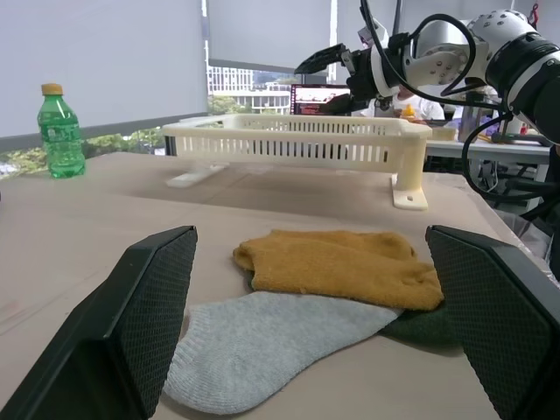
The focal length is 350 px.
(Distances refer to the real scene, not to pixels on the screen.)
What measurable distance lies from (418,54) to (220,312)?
14.13 inches

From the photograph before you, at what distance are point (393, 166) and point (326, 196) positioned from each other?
119mm

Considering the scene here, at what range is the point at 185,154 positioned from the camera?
0.489 metres

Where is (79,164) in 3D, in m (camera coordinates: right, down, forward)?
(-0.372, -0.084, 0.608)

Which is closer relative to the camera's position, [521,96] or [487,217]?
[521,96]

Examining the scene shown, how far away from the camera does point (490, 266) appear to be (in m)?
0.070

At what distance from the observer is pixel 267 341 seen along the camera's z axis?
8.16 inches

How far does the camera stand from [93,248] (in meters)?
0.338

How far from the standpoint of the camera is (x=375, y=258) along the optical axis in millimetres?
289

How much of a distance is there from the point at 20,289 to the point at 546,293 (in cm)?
33.6

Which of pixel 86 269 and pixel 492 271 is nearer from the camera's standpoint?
pixel 492 271

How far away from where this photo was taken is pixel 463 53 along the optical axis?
0.367 m

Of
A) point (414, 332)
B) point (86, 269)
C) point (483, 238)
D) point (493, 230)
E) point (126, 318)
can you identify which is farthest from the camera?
point (493, 230)

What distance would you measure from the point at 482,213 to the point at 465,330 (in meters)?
0.424

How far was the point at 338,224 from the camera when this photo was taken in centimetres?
41.0

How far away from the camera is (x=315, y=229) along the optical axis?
0.393 metres

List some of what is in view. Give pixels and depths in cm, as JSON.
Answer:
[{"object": "basket", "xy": [289, 140], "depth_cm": 44.1}]

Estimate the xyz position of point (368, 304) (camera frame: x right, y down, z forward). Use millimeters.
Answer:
(59, 66, 238)
